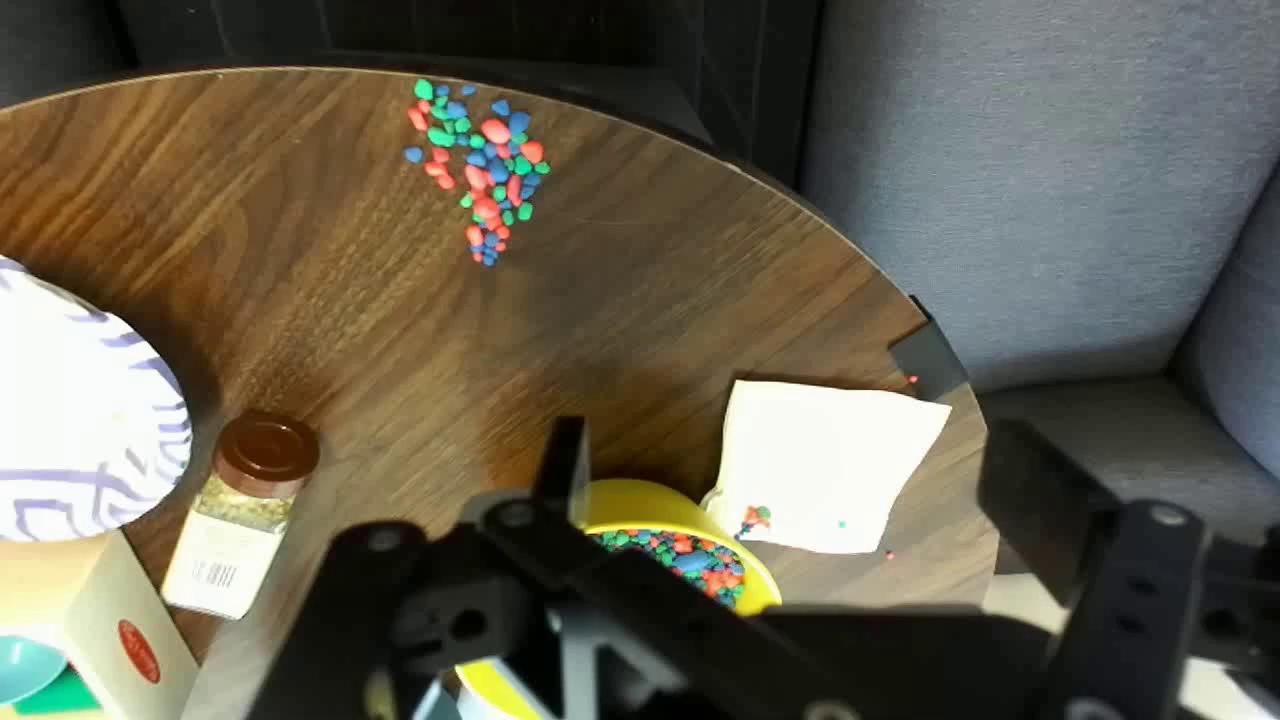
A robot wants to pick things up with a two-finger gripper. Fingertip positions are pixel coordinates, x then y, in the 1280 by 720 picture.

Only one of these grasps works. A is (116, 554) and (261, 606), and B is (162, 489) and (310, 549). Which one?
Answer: B

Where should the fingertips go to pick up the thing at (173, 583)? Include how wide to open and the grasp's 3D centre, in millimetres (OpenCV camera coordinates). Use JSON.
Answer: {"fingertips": [[181, 482], [312, 520]], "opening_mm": 63, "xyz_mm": [-200, 70, 370]}

